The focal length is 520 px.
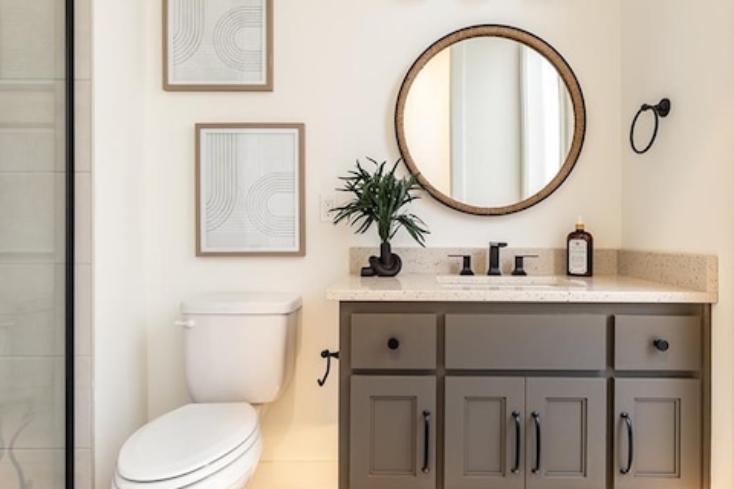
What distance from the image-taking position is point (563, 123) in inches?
77.0

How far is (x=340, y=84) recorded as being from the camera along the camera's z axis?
200 centimetres

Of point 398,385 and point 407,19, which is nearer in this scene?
point 398,385

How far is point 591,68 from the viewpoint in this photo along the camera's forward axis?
1.95 metres

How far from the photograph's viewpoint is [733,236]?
1.32 metres

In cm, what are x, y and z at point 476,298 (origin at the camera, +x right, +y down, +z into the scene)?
(32, 16, 147)

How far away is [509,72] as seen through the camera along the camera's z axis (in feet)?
6.42

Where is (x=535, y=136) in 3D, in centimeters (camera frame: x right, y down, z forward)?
(66, -42, 196)

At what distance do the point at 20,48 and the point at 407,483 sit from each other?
1689 mm

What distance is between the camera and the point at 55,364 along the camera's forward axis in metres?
1.67

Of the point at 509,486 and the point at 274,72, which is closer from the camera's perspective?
the point at 509,486

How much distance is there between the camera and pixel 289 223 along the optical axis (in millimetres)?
2007

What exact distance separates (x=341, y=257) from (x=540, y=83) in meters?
1.03

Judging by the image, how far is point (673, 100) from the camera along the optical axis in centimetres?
158

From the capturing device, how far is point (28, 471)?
1589 mm

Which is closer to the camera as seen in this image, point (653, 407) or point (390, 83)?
point (653, 407)

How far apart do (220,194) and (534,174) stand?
1214 millimetres

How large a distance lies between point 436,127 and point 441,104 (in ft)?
0.30

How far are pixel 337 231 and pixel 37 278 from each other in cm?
96

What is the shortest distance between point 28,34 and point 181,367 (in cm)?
123

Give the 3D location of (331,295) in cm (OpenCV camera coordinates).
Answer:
(-10, 15, 152)
